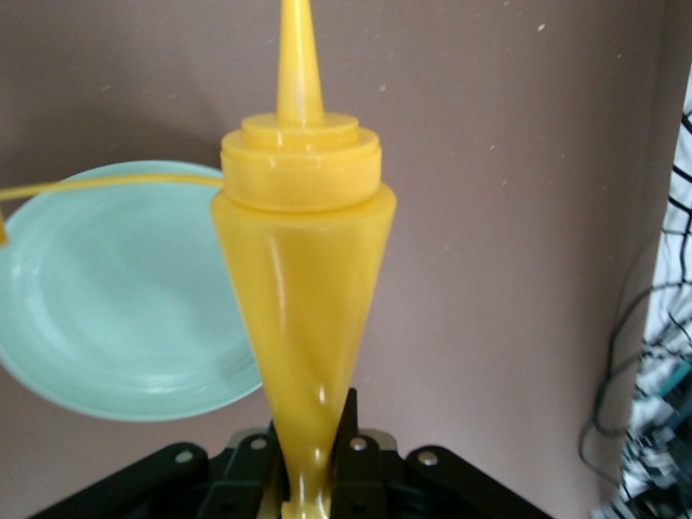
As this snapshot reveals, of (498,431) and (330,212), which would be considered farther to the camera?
(498,431)

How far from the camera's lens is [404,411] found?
45.9cm

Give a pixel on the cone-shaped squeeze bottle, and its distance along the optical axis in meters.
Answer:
(301, 314), 0.114 meters

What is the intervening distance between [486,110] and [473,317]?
0.204 metres

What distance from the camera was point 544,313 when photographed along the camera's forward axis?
46.3 centimetres

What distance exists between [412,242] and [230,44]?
19.8 centimetres

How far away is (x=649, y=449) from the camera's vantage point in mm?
770

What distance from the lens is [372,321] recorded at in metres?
0.378

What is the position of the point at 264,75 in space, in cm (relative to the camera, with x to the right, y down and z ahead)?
(-5.1, -11.2, 25.0)

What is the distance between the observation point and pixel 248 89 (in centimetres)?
25.1

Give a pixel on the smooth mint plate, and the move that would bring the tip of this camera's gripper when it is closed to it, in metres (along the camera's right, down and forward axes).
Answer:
[120, 293], offset (-0.142, -0.038, 0.115)

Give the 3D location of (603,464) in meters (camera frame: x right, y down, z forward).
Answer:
(0.460, 0.366, 0.747)

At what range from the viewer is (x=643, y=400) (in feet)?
2.213

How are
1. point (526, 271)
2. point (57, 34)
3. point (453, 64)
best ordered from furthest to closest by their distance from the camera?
point (526, 271) → point (453, 64) → point (57, 34)

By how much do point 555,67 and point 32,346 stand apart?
419 mm

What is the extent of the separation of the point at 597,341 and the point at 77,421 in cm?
57.1

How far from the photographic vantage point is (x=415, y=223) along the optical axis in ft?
1.124

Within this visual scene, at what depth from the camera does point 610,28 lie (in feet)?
1.046

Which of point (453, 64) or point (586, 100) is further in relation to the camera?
point (586, 100)
